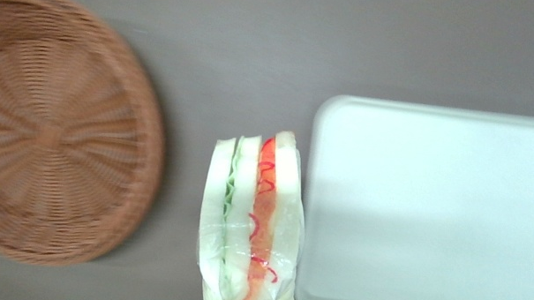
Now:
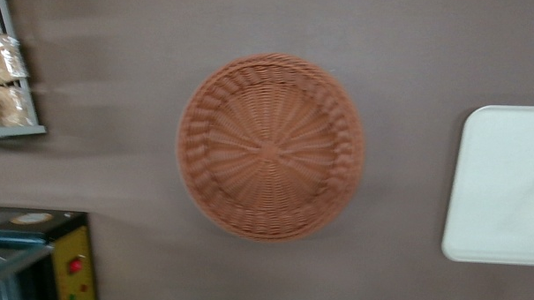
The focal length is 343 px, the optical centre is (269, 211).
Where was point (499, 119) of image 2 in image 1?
[365, 120]
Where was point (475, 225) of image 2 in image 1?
[338, 265]
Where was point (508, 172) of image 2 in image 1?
[381, 195]
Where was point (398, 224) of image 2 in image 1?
hidden
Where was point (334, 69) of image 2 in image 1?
[142, 29]
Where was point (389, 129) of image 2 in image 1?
[220, 121]
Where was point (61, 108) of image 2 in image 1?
out of view
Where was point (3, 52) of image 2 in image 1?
out of view
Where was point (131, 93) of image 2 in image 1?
out of view
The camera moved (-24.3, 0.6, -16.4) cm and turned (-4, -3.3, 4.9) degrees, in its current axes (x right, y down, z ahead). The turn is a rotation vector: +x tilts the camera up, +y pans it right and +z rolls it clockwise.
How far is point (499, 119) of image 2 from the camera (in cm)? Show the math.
Same point in image 1: (365, 120)
Lens distortion: small
With the camera's turn undone = (365, 120) rotated by (4, 3.3, -4.9) degrees = (380, 83)
Disparity in x = 380 − 499 = -119 px
Pixels from centre = 380 − 269 = 111 px
Depth = (focal length × move right − pixels from centre × move ahead) / disparity = (343 × (-24.3) − 111 × (-16.4)) / (-119) = (-8334.9 − (-1820.4)) / (-119) = -6514.5 / (-119) = 54.7 cm
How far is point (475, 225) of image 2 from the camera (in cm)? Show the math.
Same point in image 1: (338, 265)
Lens distortion: small
With the camera's turn undone = (338, 265) rotated by (4, 3.3, -4.9) degrees = (362, 234)
Disparity in x = 362 − 475 = -113 px
Pixels from centre = 362 − 269 = 93 px
Depth = (focal length × move right − pixels from centre × move ahead) / disparity = (343 × (-24.3) − 93 × (-16.4)) / (-113) = (-8334.9 − (-1525.2)) / (-113) = -6809.7 / (-113) = 60.3 cm
